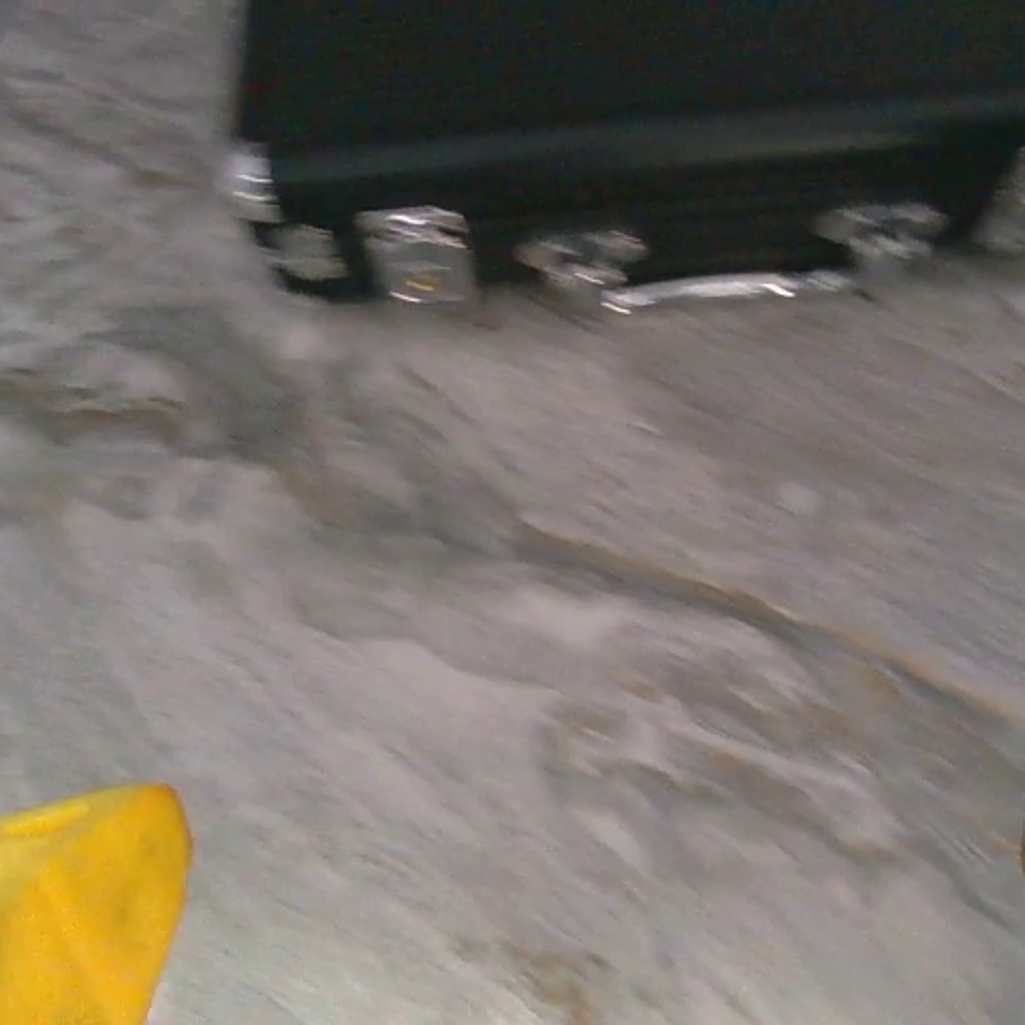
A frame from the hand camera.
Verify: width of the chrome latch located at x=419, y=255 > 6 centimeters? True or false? false
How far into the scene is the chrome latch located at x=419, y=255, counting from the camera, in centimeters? Close to 25.2 centimeters.
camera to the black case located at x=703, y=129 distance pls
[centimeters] Depth: 23.4 centimeters.
